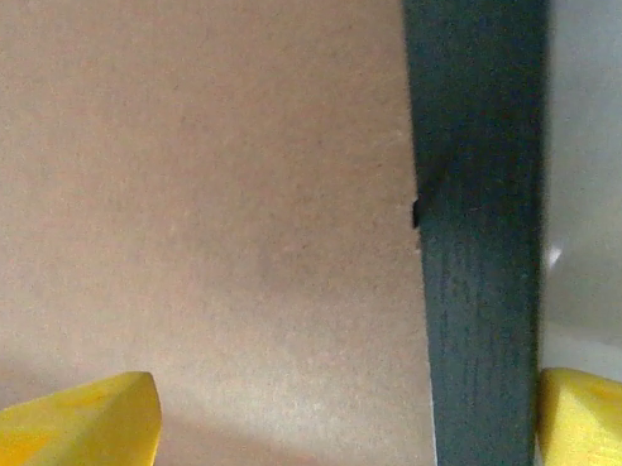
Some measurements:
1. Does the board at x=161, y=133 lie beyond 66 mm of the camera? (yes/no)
Yes.
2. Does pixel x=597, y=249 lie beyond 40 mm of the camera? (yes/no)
Yes.
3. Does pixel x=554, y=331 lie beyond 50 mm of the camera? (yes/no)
Yes.
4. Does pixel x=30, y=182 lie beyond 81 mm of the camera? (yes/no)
Yes.
